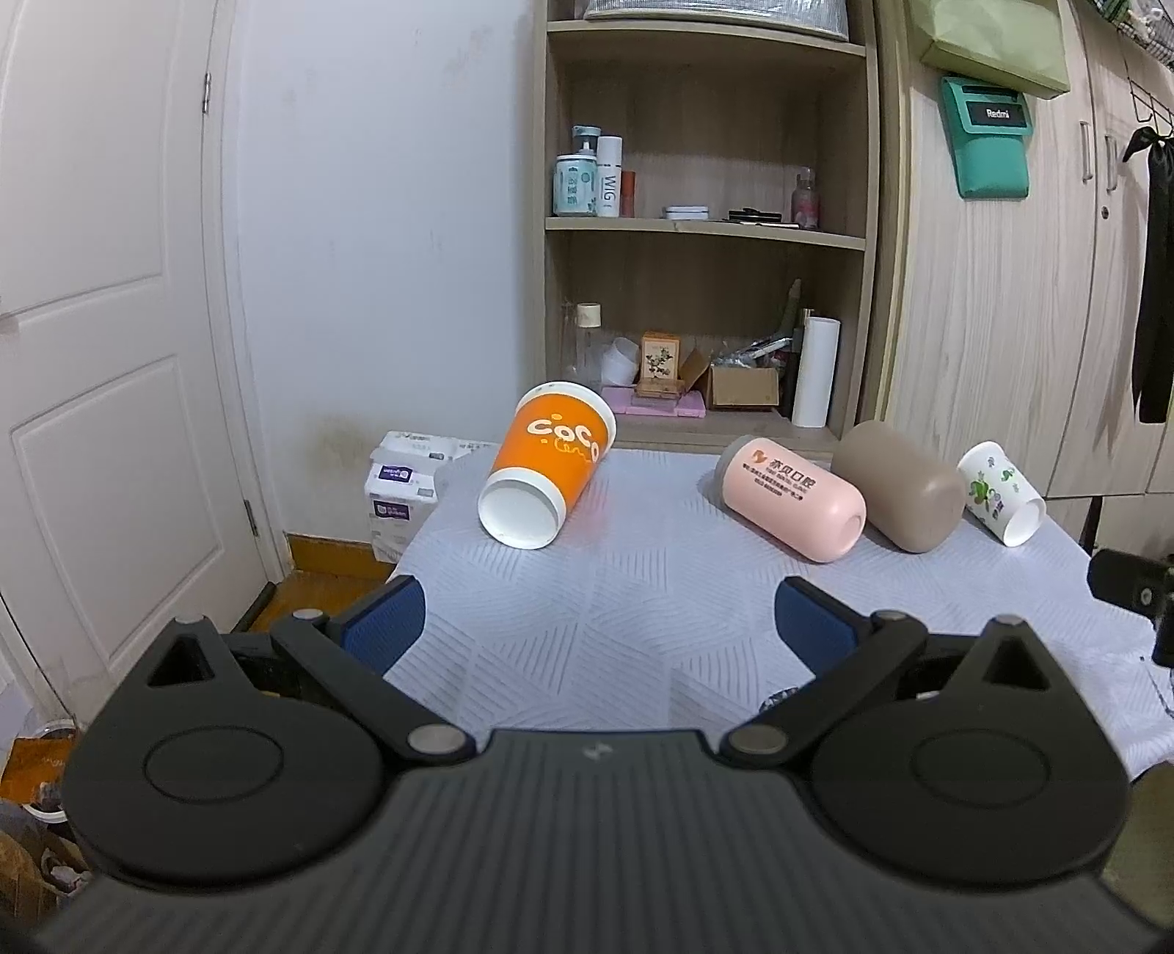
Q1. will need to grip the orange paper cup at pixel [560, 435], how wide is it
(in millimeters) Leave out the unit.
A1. 70

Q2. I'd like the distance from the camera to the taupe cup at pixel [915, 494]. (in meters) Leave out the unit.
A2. 0.355

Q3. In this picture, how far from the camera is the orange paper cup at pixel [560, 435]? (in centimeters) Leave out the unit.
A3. 41.6

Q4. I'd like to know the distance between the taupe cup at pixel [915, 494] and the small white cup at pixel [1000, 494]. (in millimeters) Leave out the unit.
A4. 117

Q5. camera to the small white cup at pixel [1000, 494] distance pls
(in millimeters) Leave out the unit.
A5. 377

